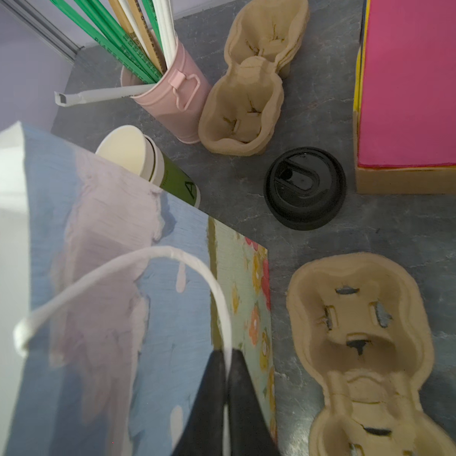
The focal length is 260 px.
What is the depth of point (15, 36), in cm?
61.7
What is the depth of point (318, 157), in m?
0.281
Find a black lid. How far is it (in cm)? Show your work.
Position in the image: (305, 189)
Endpoints: (279, 157), (331, 218)
Size in pixels = sqrt((331 - 279)^2 + (218 - 157)^2) = 80 px
Actual size ≈ 8.4 cm
Distance from the camera = focal length * actual size / size in pixels = 260 * 8.4 / 80 = 27.3 cm
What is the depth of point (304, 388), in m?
0.262
